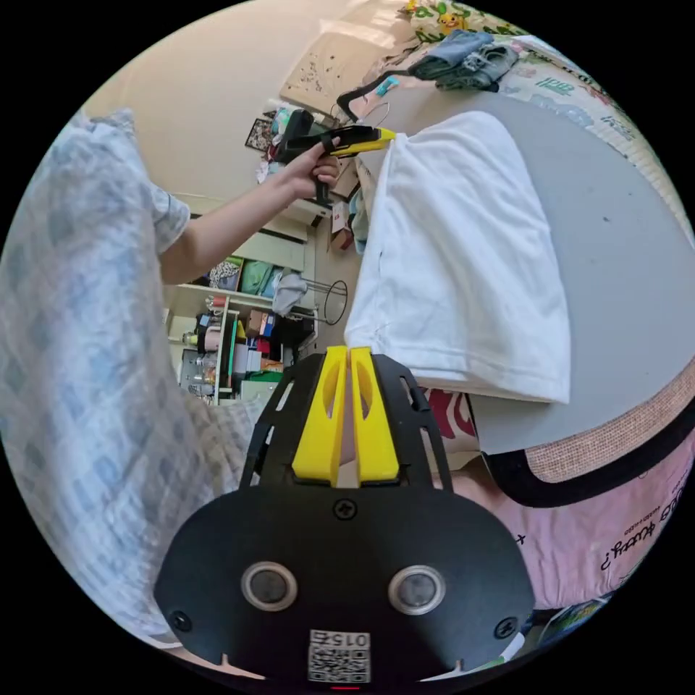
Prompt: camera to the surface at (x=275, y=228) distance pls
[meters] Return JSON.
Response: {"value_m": 1.989}

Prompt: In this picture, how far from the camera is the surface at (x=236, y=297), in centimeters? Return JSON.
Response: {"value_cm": 170.4}

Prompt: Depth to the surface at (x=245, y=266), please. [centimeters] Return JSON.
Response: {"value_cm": 184.7}

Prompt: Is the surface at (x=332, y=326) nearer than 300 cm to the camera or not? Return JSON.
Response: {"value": true}

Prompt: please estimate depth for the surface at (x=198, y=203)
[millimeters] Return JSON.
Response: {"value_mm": 1448}

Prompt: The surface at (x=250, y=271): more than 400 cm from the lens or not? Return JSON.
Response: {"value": false}

